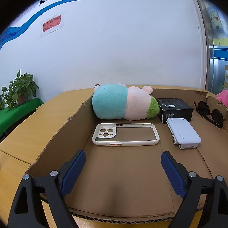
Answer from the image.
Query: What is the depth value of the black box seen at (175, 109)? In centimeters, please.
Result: 26.2 centimeters
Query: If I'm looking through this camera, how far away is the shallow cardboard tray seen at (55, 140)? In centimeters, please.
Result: 14.2 centimeters
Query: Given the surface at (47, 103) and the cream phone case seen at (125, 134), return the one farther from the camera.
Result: the surface at (47, 103)
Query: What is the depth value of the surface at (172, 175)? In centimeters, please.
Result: 6.9 centimeters
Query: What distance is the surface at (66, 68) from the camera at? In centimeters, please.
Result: 83.7 centimeters
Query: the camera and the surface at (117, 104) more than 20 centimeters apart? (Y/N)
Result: Y
